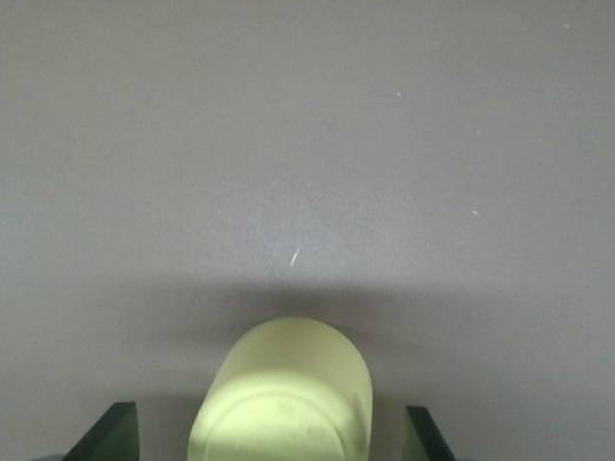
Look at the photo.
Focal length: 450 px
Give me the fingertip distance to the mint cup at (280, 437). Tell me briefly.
The distance from the fingertips to the mint cup at (280, 437) is 27 mm.
